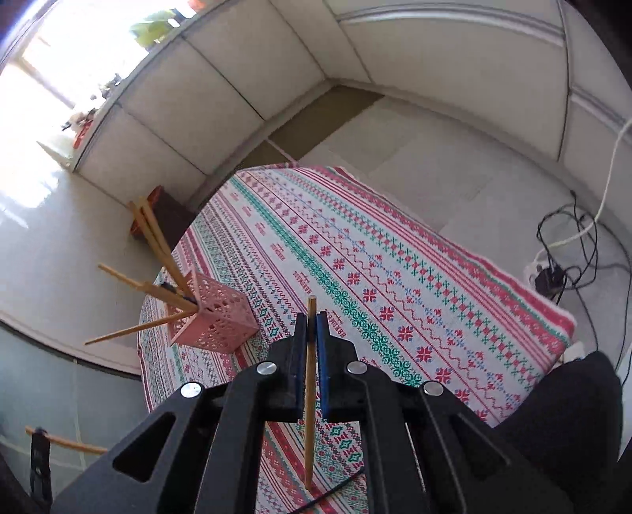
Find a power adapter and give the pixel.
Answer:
(549,277)

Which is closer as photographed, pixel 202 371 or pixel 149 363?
pixel 202 371

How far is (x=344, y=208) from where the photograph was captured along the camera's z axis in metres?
0.321

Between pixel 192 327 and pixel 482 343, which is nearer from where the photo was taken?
pixel 482 343

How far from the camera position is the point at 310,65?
91.6 cm

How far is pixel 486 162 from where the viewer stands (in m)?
0.489

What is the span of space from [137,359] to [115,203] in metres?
0.879

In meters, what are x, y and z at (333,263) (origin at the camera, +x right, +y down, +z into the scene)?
(0.026, 0.003, 0.294)

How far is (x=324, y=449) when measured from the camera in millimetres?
200

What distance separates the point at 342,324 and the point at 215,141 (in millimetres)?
1114

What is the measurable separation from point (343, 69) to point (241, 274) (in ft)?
3.250

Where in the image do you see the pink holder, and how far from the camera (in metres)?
(213, 316), 0.253 metres

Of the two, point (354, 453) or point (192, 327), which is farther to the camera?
point (192, 327)

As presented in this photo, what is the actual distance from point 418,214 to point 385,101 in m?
0.601

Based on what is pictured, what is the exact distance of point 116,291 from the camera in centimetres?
66.1

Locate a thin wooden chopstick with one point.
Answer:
[310,395]

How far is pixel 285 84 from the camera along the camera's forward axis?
95.3 cm

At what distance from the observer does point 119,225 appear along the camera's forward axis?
2.809 feet

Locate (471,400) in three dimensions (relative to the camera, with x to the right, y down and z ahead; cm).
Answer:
(14.0, 12.2, 15.4)

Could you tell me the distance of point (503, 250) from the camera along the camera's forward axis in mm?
399
